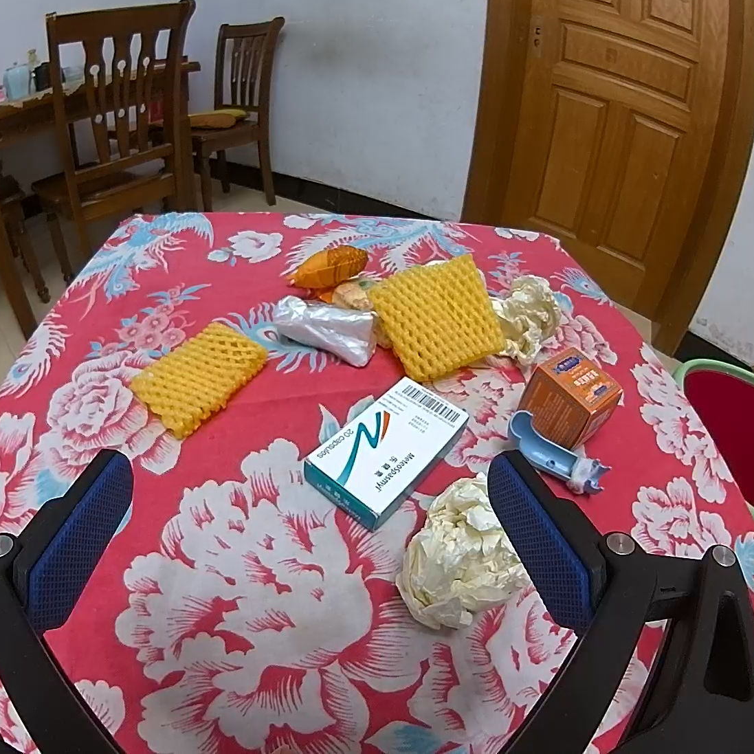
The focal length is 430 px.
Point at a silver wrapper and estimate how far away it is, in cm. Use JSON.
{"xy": [324, 328], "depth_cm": 29.3}
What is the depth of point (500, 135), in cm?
131.7
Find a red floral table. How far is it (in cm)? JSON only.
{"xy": [256, 617], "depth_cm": 16.0}
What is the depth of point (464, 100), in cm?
131.3
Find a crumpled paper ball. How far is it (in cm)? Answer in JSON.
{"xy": [458, 555], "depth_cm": 14.8}
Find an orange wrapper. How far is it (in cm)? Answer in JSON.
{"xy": [331, 267], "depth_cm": 32.8}
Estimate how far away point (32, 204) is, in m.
2.07
